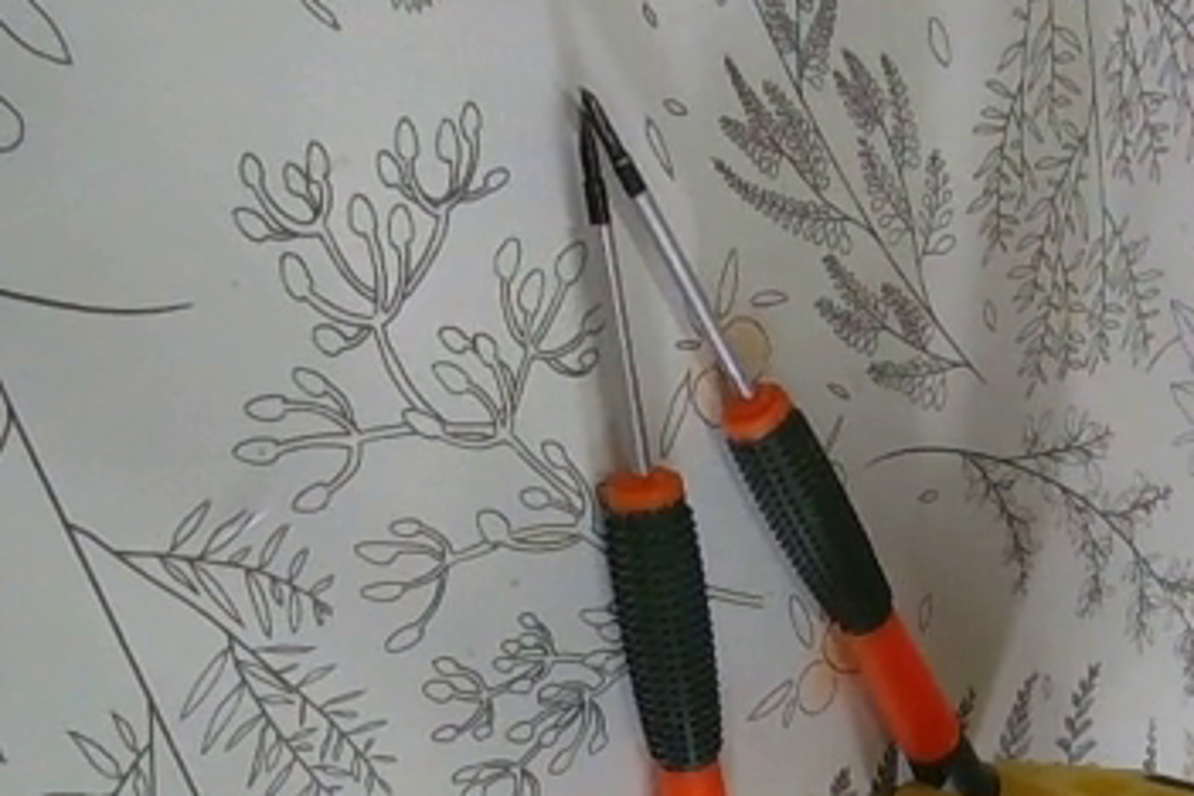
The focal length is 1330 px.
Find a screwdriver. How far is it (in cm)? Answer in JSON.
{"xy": [651, 545], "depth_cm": 19.1}
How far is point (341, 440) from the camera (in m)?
0.169
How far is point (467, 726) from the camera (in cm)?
19.0
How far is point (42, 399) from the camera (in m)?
0.146
